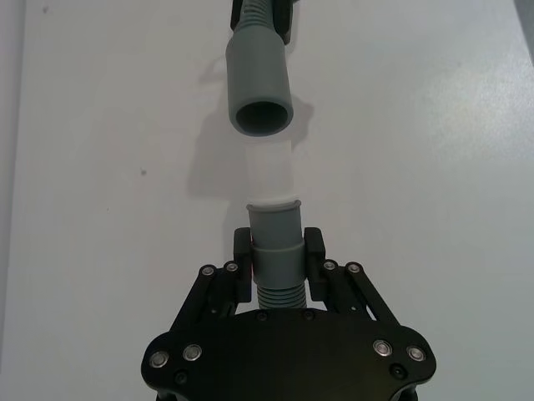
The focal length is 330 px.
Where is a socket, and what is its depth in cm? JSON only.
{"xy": [261, 88], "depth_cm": 12.9}
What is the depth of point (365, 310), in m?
0.12
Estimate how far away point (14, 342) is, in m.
0.31
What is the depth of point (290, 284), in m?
0.15
